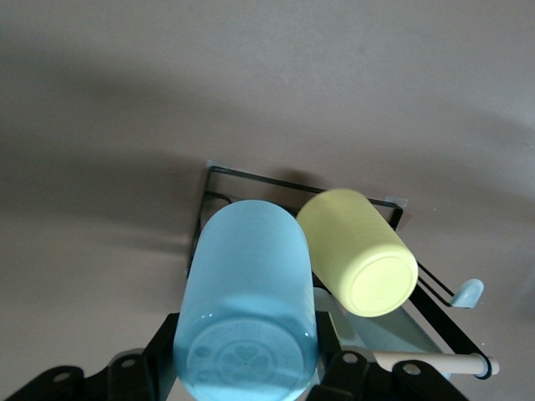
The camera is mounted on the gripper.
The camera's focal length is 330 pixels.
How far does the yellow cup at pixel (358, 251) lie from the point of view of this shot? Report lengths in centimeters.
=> 24
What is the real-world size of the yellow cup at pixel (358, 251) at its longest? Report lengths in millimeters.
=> 115
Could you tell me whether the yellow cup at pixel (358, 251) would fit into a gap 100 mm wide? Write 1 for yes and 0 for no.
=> 1
